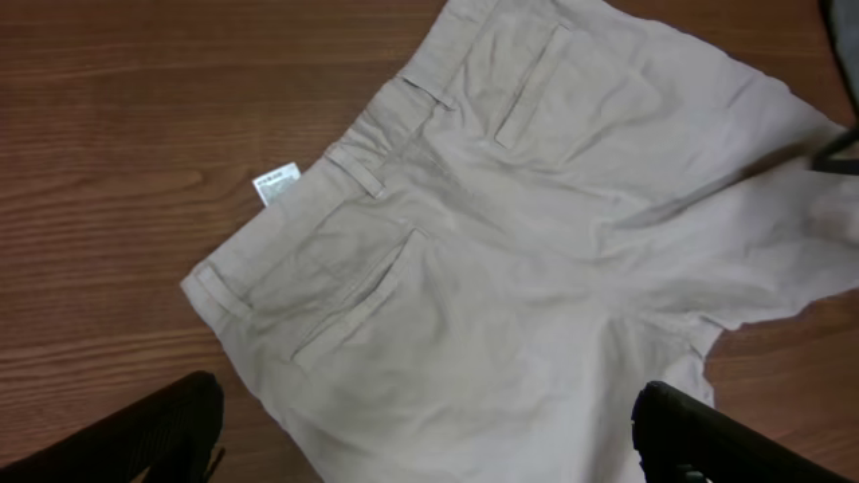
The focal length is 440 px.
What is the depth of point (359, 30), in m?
0.388
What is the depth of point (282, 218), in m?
0.346
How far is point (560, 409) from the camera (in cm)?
37.1
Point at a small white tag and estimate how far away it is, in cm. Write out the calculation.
Pixel: (273, 183)
Edges: (259, 194), (293, 163)
Span in pixels = sqrt((293 - 259)**2 + (194 - 163)**2) = 46 px
Real span ~ 3.7 cm
Depth = focal length * real span / span in pixels = 440 * 3.7 / 46 = 35.4 cm
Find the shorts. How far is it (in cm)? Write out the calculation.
Pixel: (561, 212)
Edges: (310, 459), (739, 63)
Span in pixels = sqrt((739 - 310)**2 + (459 - 63)**2) = 584 px
Real span ~ 52.9 cm
Depth = focal length * real span / span in pixels = 440 * 52.9 / 584 = 39.9 cm
